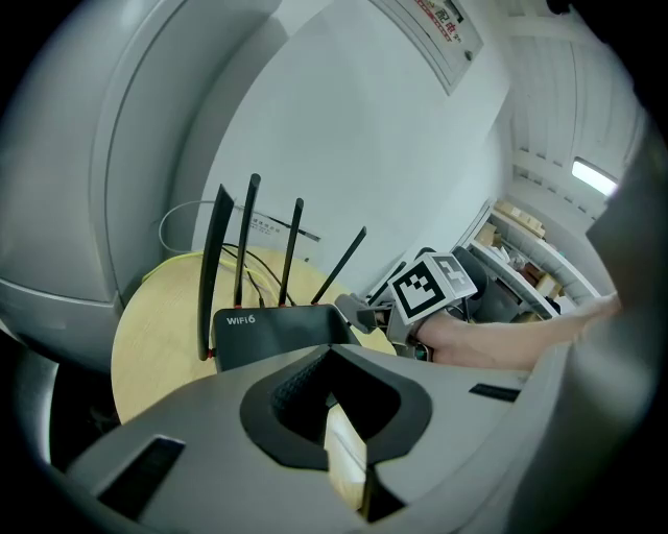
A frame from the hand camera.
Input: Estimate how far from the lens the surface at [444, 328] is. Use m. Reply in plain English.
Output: About 0.154 m.
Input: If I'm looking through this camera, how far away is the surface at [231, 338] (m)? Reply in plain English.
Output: Around 0.171 m.
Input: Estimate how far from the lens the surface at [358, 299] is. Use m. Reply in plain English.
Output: 0.324 m, roughly.
